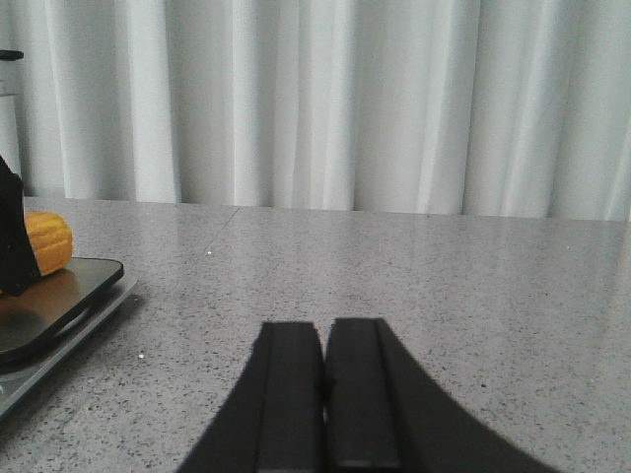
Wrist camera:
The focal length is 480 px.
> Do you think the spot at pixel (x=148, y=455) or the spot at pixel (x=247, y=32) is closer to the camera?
spot at pixel (x=148, y=455)
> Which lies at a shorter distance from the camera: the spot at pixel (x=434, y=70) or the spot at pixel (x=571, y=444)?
spot at pixel (x=571, y=444)
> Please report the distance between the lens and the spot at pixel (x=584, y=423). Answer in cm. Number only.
28.4
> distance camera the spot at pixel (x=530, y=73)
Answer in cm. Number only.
66.5
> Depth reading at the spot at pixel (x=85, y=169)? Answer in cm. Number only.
75.5
